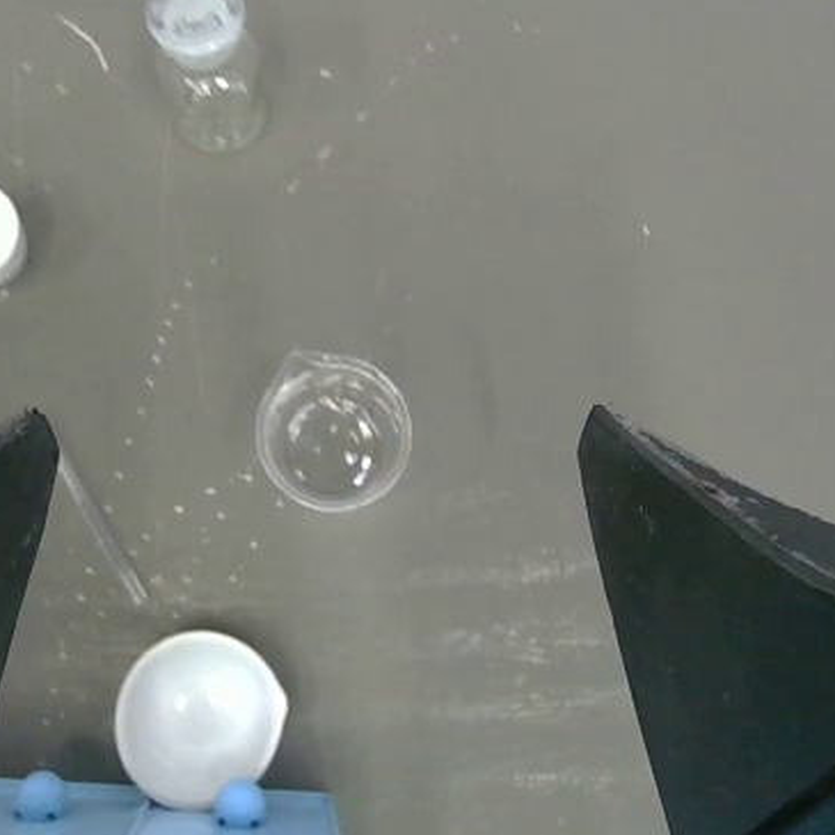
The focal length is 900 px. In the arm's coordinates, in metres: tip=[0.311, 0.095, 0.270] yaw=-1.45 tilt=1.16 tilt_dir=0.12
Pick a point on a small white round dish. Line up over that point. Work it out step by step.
Small white round dish: pixel (197, 705)
Where the gripper would land: (326, 525)
Error right in the image ≈ -0.051 m
Error up in the image ≈ -0.072 m
Image right, in the arm's axes = (cos(yaw), sin(yaw)) = (cos(-1.45), sin(-1.45)) = (0.121, -0.993)
Image up, in the arm's axes = (-sin(yaw), cos(yaw)) = (0.993, 0.121)
Move = error right × image right + error up × image up = -0.051 × (0.121, -0.993) + (-0.072) × (0.993, 0.121) = (-0.078, 0.042) m
Goal = tip + move = (0.311, 0.095) + (-0.078, 0.042) = (0.233, 0.137) m
Distance to move = √((-0.078)² + 0.042²) = 0.089 m
Already lined up (within 0.02 m)? 0.089 ≥ 0.02, so no
